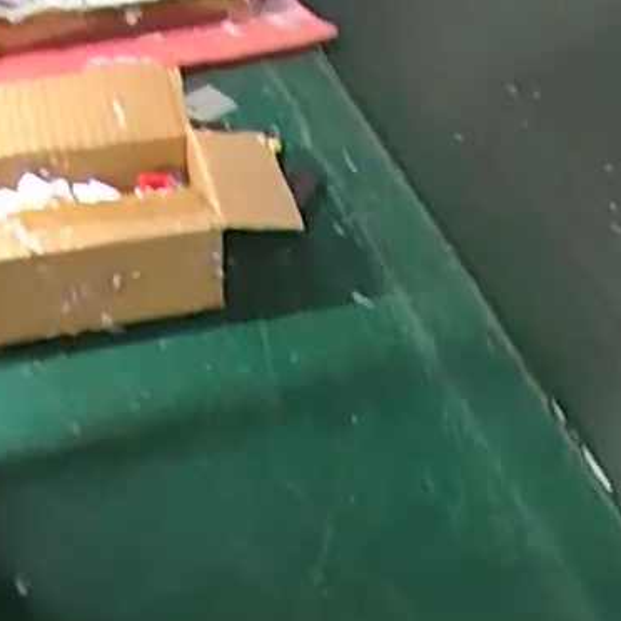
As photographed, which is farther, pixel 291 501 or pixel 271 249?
pixel 271 249

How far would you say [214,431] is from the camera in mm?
467

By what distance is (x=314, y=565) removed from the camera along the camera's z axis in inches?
16.10

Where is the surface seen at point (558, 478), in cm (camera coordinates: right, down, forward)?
(10.7, 7.2, 44.9)

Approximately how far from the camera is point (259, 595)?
39.8cm

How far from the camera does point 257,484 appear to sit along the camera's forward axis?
0.443m

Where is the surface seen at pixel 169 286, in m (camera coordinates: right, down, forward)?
(-0.067, -0.012, 0.489)

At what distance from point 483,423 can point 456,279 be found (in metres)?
0.099

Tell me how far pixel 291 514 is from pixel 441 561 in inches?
2.57

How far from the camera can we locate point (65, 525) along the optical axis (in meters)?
0.423

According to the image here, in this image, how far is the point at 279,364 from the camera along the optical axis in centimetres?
49.7

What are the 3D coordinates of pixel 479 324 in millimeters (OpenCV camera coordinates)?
(85, 7, 518)

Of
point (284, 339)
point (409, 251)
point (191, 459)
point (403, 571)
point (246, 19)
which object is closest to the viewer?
point (403, 571)

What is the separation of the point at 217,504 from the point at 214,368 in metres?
0.076

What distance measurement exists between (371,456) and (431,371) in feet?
0.195

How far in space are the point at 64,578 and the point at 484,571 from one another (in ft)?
0.537

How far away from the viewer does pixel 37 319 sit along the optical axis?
47.8 cm

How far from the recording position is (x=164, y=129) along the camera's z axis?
1.757 ft

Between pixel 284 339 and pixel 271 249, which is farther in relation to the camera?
pixel 271 249

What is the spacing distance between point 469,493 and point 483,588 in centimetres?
4.7

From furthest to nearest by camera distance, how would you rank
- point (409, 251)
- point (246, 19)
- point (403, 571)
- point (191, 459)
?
1. point (246, 19)
2. point (409, 251)
3. point (191, 459)
4. point (403, 571)

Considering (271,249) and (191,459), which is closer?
(191,459)

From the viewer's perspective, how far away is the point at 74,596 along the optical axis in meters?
0.395
